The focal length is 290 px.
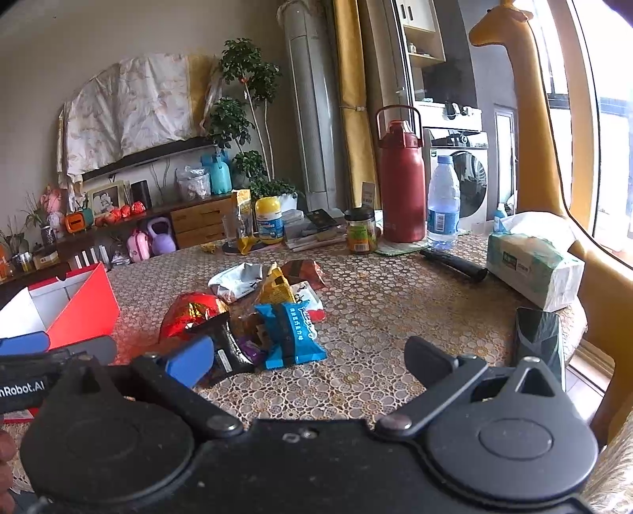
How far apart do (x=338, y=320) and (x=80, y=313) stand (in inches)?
14.14

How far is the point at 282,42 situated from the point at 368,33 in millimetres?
646

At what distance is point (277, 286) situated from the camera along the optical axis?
14.39 inches

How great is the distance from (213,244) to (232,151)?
4.275ft

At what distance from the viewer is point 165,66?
56.18 inches

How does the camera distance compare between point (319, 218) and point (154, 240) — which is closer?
point (319, 218)

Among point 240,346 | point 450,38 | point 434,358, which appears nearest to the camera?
point 434,358

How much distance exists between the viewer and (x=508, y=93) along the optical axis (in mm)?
1722

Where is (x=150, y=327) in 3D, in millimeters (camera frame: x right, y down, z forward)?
(-260, 93, 419)

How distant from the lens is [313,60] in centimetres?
146.8

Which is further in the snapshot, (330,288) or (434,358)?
(330,288)

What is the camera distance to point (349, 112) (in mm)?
1561

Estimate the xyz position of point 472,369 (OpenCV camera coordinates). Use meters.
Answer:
(0.047, 0.030, 0.074)

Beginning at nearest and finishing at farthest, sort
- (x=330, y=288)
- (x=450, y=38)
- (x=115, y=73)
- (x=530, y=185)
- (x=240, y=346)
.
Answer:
(x=240, y=346)
(x=330, y=288)
(x=530, y=185)
(x=115, y=73)
(x=450, y=38)

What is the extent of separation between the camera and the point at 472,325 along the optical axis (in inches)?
13.08

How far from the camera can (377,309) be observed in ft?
1.32

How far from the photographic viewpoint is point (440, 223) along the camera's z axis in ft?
1.77

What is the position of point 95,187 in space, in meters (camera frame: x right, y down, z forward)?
(-1.579, -0.602, 1.667)

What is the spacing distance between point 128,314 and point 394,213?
1.867 ft

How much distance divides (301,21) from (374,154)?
1004mm

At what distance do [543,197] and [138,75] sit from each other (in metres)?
2.22

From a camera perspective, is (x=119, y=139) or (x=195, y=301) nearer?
(x=195, y=301)

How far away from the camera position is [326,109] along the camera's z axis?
5.283 feet
